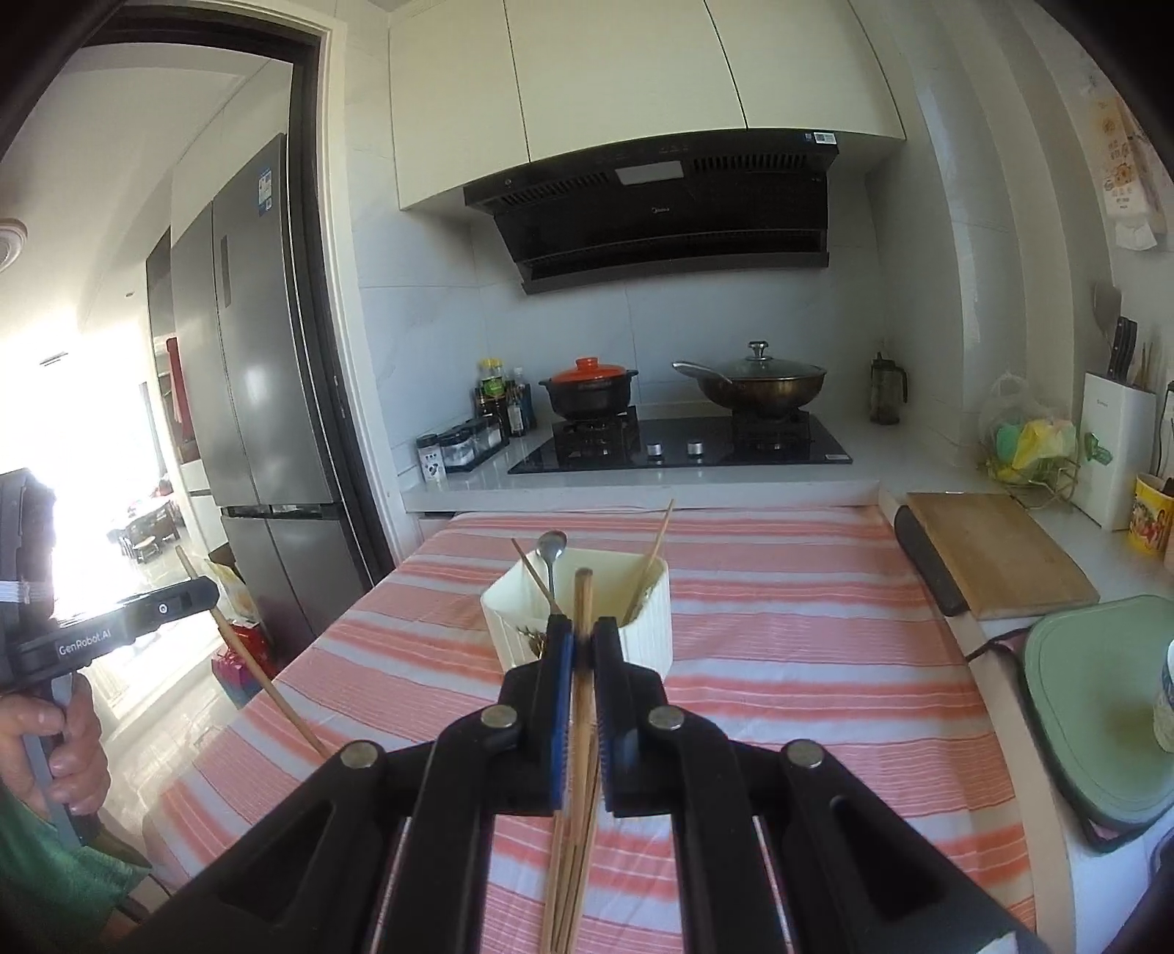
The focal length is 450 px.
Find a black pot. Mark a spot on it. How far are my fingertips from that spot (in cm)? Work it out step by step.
Where the fingertips would meet: pixel (583, 631), depth ≈ 12.9 cm
Black pot: pixel (596, 395), depth ≈ 104.9 cm
Forward = object depth − fingertip depth = 104.9 − 12.9 = 92.0 cm
Right of the fingertips ≈ 4.0 cm
Down from the fingertips ≈ -30.0 cm
Total distance = √(forward² + right² + down²) = √(92.0² + 4.0² + (-30.0)²) = 96.9 cm
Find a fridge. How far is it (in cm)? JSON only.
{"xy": [303, 561], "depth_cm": 119.0}
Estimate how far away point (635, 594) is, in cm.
45.7
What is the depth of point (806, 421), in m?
0.91
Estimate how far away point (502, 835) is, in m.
0.30
